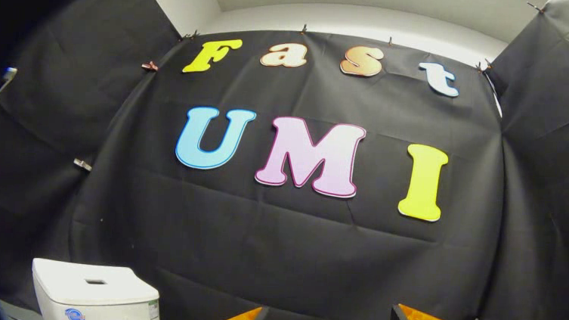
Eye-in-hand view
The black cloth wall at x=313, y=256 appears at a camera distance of 0.71 m.
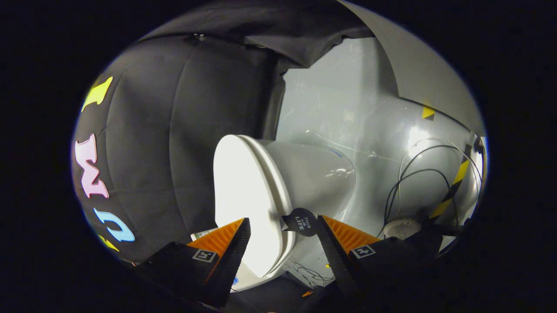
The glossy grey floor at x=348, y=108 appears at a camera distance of 0.35 m.
